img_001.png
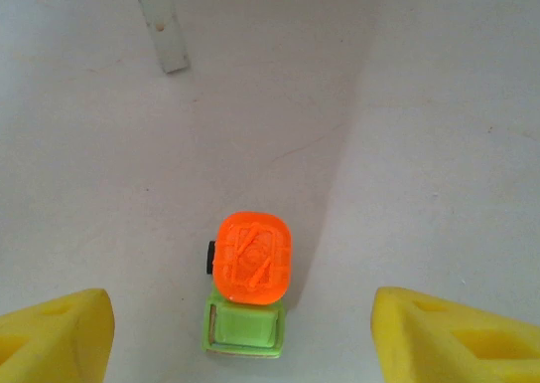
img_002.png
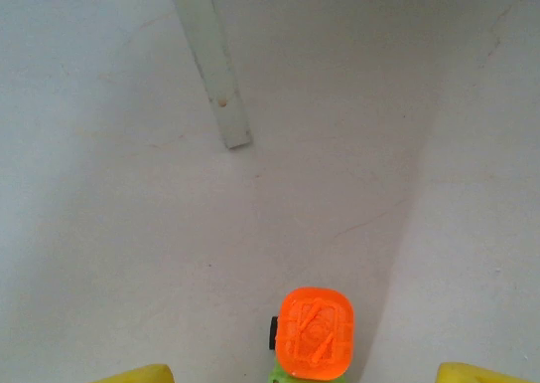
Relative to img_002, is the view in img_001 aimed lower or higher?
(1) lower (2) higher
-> 1
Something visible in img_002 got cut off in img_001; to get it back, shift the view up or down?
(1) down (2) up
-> 2
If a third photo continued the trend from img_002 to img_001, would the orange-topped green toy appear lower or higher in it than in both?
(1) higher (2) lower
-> 1
